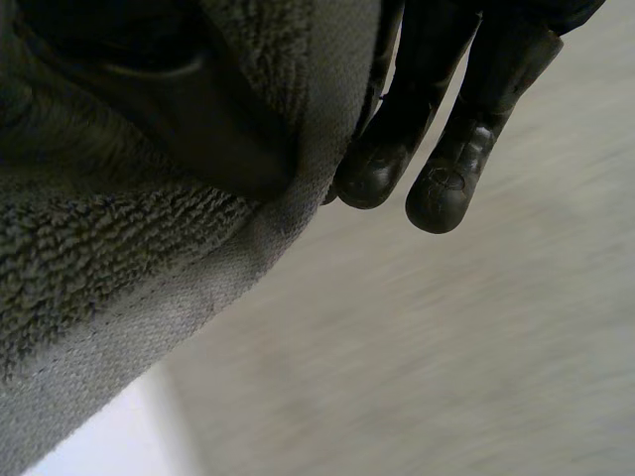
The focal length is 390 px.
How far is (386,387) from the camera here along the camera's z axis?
48.9 centimetres

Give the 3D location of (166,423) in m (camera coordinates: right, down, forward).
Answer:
(-0.190, 0.244, 0.500)

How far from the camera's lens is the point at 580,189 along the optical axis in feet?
1.59

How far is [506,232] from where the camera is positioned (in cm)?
49.1

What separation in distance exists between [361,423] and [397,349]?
0.337ft

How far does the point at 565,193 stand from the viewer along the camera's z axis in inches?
19.14

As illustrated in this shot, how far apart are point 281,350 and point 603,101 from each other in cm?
51.7

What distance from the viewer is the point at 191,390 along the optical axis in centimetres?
50.5

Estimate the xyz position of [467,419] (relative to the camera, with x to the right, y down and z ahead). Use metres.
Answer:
(0.189, 0.228, 0.478)

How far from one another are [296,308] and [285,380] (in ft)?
0.30

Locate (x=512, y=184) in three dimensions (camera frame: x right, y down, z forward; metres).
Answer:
(0.252, -0.063, 0.493)

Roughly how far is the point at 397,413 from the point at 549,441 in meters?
0.18

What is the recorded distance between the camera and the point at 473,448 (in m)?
0.47

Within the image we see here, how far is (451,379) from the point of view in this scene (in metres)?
0.48

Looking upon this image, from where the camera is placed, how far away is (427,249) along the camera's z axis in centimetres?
49.9

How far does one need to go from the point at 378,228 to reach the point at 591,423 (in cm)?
34.7

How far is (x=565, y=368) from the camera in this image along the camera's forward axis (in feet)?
1.55

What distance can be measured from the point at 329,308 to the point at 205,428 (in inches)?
8.72
